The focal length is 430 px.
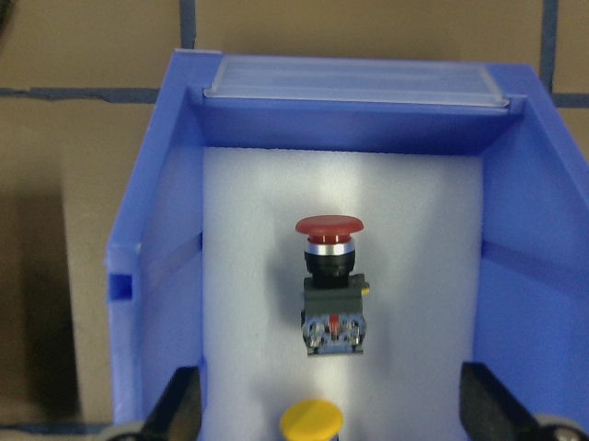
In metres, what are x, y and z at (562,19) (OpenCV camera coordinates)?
(0.179, -0.136, 0.286)

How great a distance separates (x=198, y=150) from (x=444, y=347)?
7.74 inches

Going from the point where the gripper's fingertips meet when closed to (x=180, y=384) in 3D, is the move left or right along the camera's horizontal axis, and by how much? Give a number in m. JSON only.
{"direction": "left", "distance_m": 0.047}

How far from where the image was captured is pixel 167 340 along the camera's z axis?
0.648ft

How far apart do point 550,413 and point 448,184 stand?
13.3cm

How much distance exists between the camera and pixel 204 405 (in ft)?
0.89

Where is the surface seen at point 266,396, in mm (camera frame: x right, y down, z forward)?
(-19, 114, 277)

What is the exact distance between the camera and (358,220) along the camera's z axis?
0.25 metres

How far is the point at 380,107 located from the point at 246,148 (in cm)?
8.5

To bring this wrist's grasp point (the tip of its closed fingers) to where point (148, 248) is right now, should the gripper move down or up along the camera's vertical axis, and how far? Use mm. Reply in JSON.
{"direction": "up", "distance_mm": 47}

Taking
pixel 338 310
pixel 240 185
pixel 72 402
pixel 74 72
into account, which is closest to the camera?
pixel 338 310

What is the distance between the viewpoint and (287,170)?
0.26 meters

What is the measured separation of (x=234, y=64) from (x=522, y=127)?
15.8cm

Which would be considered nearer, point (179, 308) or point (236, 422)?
point (179, 308)

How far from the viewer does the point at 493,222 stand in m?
0.25

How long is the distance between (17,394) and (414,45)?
372mm

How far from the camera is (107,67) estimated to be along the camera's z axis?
0.28 meters

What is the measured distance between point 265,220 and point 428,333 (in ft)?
0.42

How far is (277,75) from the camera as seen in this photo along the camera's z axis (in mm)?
228

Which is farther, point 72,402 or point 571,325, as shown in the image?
point 72,402

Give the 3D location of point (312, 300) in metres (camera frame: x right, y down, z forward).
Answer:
(0.009, 0.045, 0.240)

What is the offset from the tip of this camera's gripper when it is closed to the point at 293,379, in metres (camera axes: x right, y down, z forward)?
(-0.014, 0.045, 0.116)

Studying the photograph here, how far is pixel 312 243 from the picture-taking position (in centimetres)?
24.1

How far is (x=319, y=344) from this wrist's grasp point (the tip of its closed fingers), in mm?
87

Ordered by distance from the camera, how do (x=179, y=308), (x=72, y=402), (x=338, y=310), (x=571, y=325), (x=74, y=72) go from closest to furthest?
(x=571, y=325)
(x=179, y=308)
(x=338, y=310)
(x=74, y=72)
(x=72, y=402)

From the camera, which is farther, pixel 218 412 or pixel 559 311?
pixel 218 412

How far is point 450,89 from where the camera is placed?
0.23 metres
